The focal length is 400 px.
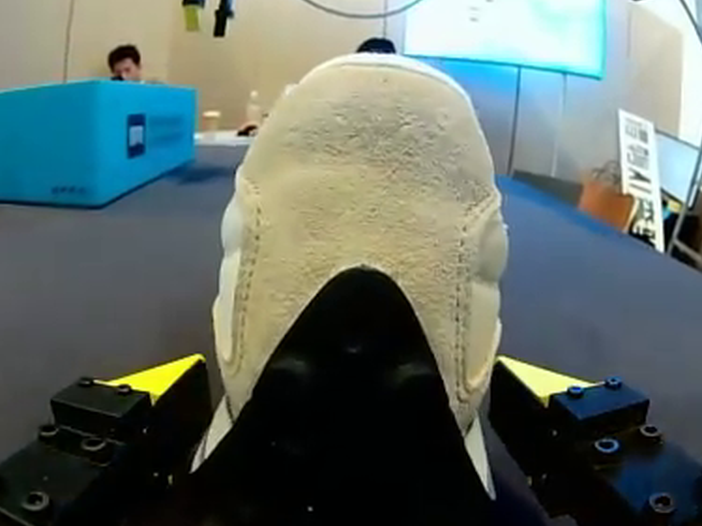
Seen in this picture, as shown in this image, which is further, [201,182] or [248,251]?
[201,182]

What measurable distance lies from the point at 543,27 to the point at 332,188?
2.061m

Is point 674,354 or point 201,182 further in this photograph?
point 201,182

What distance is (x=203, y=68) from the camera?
7.514ft

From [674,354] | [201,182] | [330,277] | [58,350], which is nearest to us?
[330,277]

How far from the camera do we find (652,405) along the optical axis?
14.2cm

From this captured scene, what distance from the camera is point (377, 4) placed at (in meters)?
1.974

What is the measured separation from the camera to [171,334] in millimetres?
186

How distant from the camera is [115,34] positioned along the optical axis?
189.7cm

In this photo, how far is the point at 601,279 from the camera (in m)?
0.287

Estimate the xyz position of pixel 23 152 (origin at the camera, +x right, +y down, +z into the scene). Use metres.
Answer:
(-0.387, -0.114, 0.333)

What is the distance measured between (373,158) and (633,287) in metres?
0.314

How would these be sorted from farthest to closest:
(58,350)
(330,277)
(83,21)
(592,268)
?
(83,21) > (592,268) > (58,350) > (330,277)

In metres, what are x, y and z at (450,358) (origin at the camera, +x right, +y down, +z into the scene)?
(0.019, 0.019, 0.075)

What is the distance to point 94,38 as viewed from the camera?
5.874 feet

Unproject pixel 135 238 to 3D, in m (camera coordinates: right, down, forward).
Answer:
(-0.184, -0.016, 0.304)

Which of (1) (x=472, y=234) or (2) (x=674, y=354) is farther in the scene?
(2) (x=674, y=354)

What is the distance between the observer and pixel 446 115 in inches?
2.70

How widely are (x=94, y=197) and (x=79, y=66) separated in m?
2.282

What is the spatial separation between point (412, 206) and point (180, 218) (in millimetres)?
347

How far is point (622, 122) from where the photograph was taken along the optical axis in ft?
6.330

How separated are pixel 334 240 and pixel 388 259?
1.0 centimetres

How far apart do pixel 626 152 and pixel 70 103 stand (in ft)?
8.448
